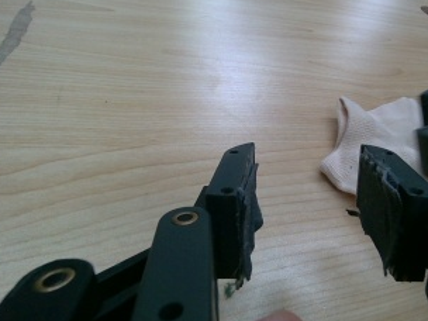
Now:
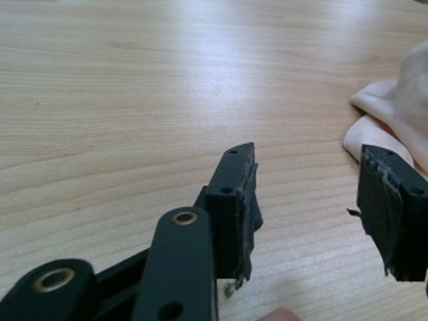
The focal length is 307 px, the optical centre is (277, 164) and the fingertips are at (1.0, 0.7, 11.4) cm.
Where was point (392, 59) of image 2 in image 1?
[415, 73]
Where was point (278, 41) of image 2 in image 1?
[307, 52]
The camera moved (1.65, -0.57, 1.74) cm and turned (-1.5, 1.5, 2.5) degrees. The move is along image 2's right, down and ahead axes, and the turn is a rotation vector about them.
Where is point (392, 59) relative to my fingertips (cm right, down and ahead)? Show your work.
In image 1: (415, 73)
Lens distortion: small
Without the rotation = (415, 73) rotated by (1.5, -1.5, -2.5) degrees = (402, 59)
Shift in x = 402 - 392 = 10 px
Pixels from centre = 402 - 277 = 125 px
Depth = (focal length * move right - pixels from centre * move ahead) / shift = (307 * 1.65 - 125 * 1.74) / 10 = (506.55 - 217.5) / 10 = 289.05 / 10 = 28.9 cm
Right of the camera = (x - centre x) * depth / focal length = (392 - 277) * 28.9 / 307 = 10.8 cm
Down from the camera = (y - centre y) * depth / focal length = (59 - 164) * 28.9 / 307 = -9.9 cm
Offset = (right, down, depth) - fingertips = (10.8, -9.9, 28.9) - (1.0, 0.7, 11.4) = (9.8, -10.6, 17.5) cm
Between the fingers? no
